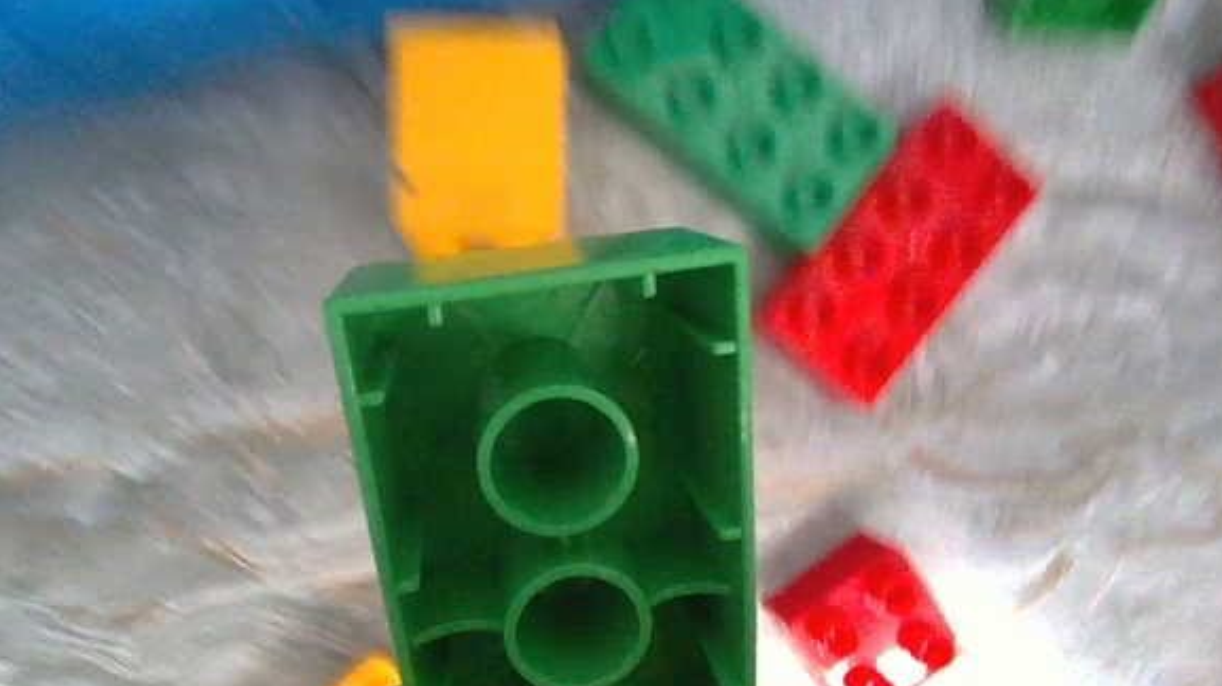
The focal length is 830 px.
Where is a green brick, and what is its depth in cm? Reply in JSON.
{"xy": [738, 102], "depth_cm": 17.4}
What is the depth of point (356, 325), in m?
0.069
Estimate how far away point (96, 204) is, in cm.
17.9
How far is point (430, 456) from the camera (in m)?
0.083
